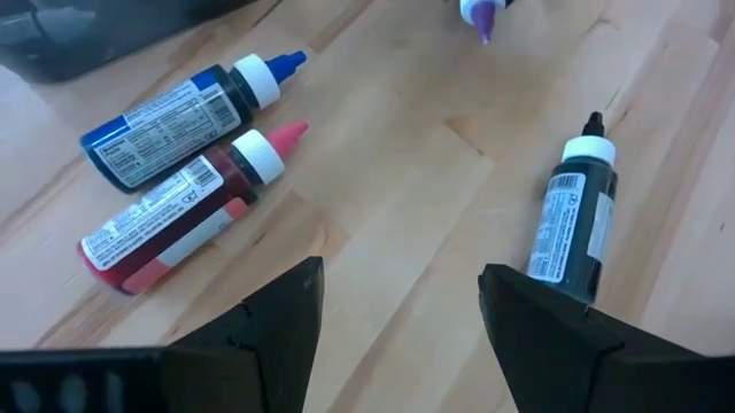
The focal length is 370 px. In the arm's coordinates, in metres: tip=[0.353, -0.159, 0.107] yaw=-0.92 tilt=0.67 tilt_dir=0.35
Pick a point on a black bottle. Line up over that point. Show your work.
Black bottle: pixel (574, 212)
Spot straight below the gripper: (350, 294)
Gap right in the image ≈ 0.111 m
Gap up in the image ≈ 0.040 m
Image right, in the arm's axes = (cos(yaw), sin(yaw)) = (cos(-0.92), sin(-0.92)) = (0.606, -0.796)
Image up, in the arm's axes = (-sin(yaw), cos(yaw)) = (0.796, 0.606)
Move = gap right × image right + gap up × image up = 0.111 × (0.606, -0.796) + 0.040 × (0.796, 0.606) = (0.099, -0.064) m
New position = tip + move = (0.353, -0.159) + (0.099, -0.064) = (0.452, -0.223) m
Distance to move = √(0.099² + (-0.064)²) = 0.118 m
Lined up before the move (within 0.02 m)? 0.118 ≥ 0.02, so no
